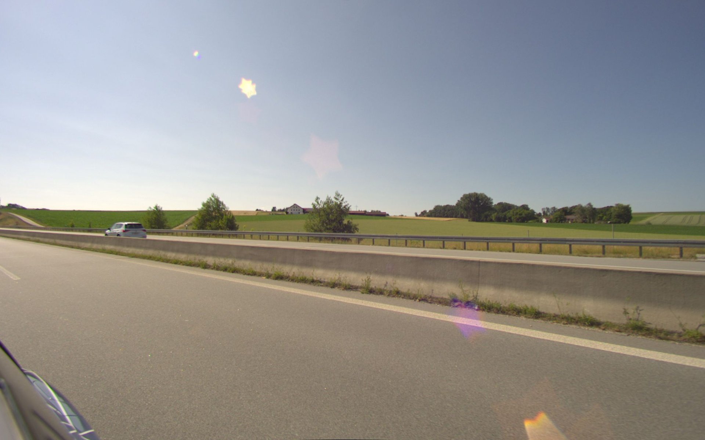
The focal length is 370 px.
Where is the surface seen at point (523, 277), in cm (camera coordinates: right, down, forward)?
(286, 92, 593)

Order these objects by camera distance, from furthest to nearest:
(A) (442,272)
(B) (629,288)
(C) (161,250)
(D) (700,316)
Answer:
(C) (161,250) > (A) (442,272) > (B) (629,288) > (D) (700,316)

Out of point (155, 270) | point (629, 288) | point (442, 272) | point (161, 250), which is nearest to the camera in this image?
point (629, 288)

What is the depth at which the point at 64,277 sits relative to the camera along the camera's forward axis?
33.4 ft

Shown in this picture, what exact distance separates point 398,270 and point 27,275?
432 inches

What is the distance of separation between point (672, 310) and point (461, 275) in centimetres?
283

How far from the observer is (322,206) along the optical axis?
1426 inches

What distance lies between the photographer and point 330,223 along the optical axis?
111 ft

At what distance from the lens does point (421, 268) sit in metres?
7.15

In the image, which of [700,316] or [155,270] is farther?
[155,270]

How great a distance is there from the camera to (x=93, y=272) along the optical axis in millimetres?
11118

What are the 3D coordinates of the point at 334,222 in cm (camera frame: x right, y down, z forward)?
(-114, 27, 3379)

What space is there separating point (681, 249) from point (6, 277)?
85.4 feet

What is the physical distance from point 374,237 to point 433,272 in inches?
726

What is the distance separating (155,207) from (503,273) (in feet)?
208

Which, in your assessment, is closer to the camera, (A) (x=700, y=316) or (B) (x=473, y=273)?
(A) (x=700, y=316)

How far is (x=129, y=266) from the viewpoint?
13056mm

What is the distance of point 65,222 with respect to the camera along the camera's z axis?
73885 mm

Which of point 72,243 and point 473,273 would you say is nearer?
point 473,273

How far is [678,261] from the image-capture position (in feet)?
47.7

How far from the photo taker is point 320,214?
118 ft

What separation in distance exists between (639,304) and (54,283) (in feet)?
39.8

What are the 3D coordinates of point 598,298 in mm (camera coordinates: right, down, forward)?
(3597, 1112, 5247)
